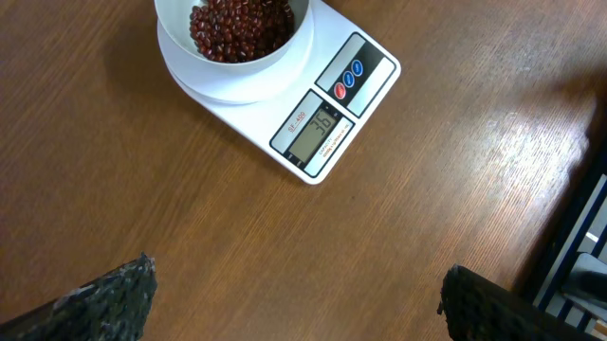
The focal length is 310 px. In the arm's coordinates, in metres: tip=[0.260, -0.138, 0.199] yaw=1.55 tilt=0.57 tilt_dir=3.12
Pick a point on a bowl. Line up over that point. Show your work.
Bowl: pixel (177, 20)
Where the gripper would land: (302, 229)
Error right in the image ≈ -0.106 m
Error up in the image ≈ 0.177 m
Image right, in the arm's axes = (cos(yaw), sin(yaw)) = (cos(1.55), sin(1.55)) = (0.021, 1.000)
Image up, in the arm's axes = (-sin(yaw), cos(yaw)) = (-1.000, 0.021)
Move = error right · image right + error up · image up = -0.106 · (0.021, 1.000) + 0.177 · (-1.000, 0.021) = (-0.179, -0.102) m
Target = tip + move = (0.260, -0.138) + (-0.179, -0.102) = (0.081, -0.240) m
Distance to move = √((-0.179)² + (-0.102)²) = 0.206 m
Lined up before the move (within 0.02 m)? 0.206 ≥ 0.02, so no
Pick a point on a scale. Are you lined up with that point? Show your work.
Scale: pixel (298, 105)
Where the gripper would land: (302, 229)
Error right in the image ≈ -0.004 m
Error up in the image ≈ 0.118 m
Image right, in the arm's axes = (cos(yaw), sin(yaw)) = (cos(1.55), sin(1.55)) = (0.021, 1.000)
Image up, in the arm's axes = (-sin(yaw), cos(yaw)) = (-1.000, 0.021)
Move = error right · image right + error up · image up = -0.004 · (0.021, 1.000) + 0.118 · (-1.000, 0.021) = (-0.118, -0.002) m
Target = tip + move = (0.260, -0.138) + (-0.118, -0.002) = (0.142, -0.140) m
Distance to move = √((-0.118)² + (-0.002)²) = 0.118 m
Lined up (within 0.02 m)? 0.118 ≥ 0.02, so no
